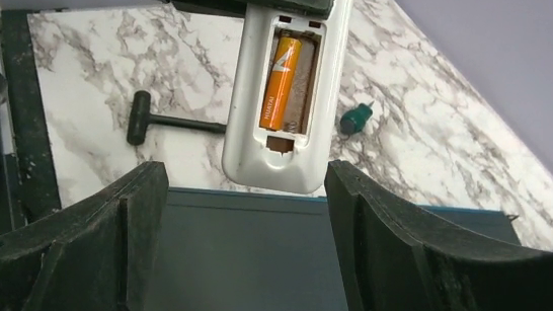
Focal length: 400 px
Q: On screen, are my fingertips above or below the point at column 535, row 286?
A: above
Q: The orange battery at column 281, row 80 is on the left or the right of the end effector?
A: right
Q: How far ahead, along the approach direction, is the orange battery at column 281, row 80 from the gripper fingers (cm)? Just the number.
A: 5
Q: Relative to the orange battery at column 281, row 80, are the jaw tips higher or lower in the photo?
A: lower
